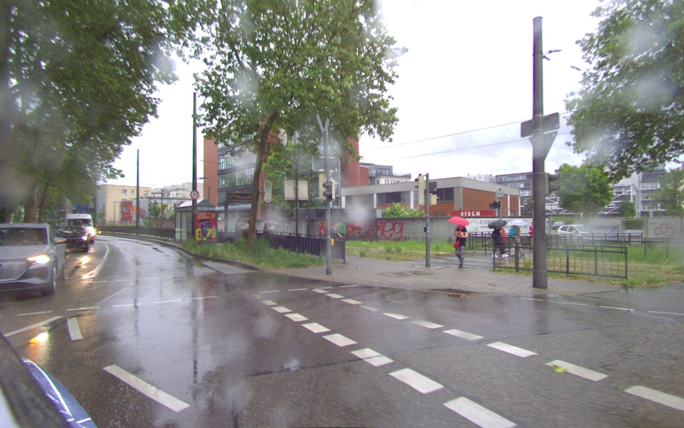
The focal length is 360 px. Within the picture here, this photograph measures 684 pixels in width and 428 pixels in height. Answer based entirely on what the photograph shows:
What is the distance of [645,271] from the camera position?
38.6ft

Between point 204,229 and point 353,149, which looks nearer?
point 353,149

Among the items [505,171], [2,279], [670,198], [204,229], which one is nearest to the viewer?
[2,279]

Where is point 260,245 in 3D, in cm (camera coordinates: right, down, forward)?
(-332, 140, 1548)

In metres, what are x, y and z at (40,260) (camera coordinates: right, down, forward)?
(-6.74, 1.04, 8.08)

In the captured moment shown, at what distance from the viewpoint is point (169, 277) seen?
1087 centimetres

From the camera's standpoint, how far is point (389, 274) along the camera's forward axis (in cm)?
1159

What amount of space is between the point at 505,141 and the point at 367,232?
11551 mm

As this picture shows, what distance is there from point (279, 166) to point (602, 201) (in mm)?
41420

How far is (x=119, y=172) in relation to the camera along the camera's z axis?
32038mm

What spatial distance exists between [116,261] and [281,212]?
3018cm

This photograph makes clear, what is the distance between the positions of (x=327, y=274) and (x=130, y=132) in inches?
488

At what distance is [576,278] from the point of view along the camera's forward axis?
10523 mm

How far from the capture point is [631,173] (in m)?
22.5

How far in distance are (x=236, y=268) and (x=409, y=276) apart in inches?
258

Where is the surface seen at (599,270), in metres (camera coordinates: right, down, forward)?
(9.00, 1.93, 12.16)

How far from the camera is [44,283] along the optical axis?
7.92m

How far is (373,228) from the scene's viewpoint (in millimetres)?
26531

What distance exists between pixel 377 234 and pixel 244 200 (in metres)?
9.97

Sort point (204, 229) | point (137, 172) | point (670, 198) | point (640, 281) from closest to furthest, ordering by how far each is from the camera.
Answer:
point (640, 281) → point (204, 229) → point (137, 172) → point (670, 198)

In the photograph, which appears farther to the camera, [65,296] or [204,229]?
[204,229]

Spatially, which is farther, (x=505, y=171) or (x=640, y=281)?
(x=505, y=171)

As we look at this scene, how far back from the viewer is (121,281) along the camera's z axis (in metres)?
10.1
